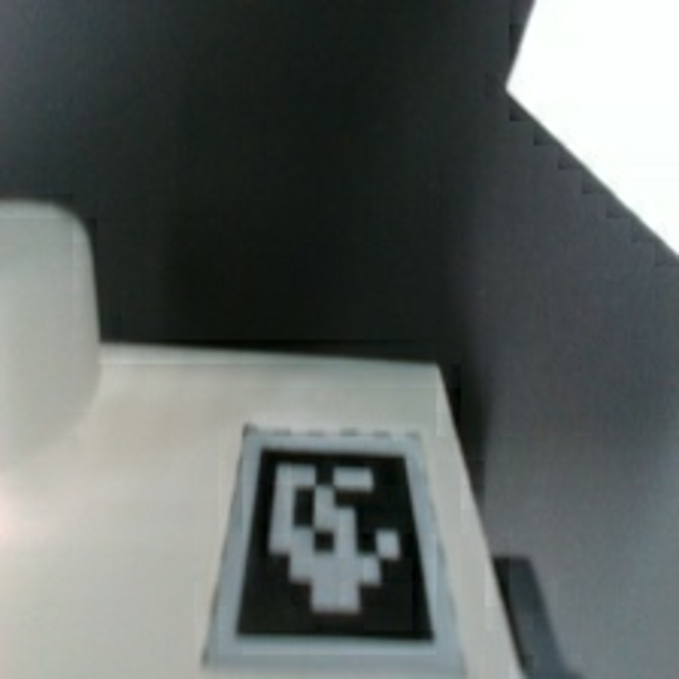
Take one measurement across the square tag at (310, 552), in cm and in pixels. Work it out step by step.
Physical size ≈ 2.5 cm
Edges: (225, 548), (439, 560)
Apparent size = √((439 − 225)² + (560 − 548)²) = 214 px
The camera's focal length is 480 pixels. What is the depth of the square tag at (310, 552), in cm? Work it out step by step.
Depth = focal length × physical size ÷ apparent size = 480 × 2.5 ÷ 214 = 5.6 cm
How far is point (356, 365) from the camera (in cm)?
8.1
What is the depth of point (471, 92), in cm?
7.3
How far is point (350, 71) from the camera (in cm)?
7.2
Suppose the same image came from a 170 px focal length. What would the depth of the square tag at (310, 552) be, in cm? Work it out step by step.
Depth = focal length × physical size ÷ apparent size = 170 × 2.5 ÷ 214 = 2.0 cm
